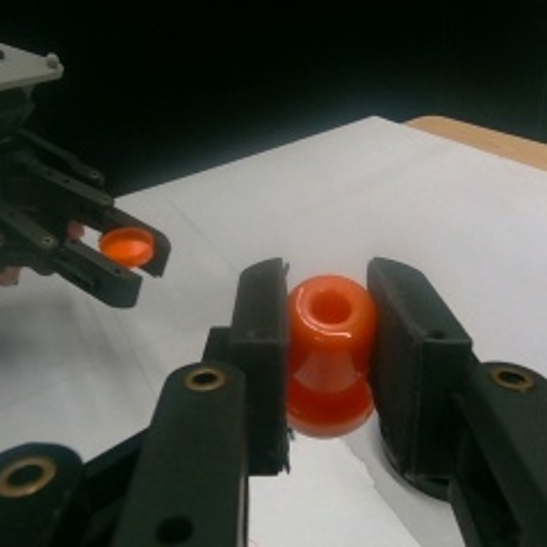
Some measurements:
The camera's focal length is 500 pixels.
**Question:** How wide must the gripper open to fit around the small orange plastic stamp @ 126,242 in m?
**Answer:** 0.025 m

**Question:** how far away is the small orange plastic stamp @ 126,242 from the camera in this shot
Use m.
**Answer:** 0.250 m

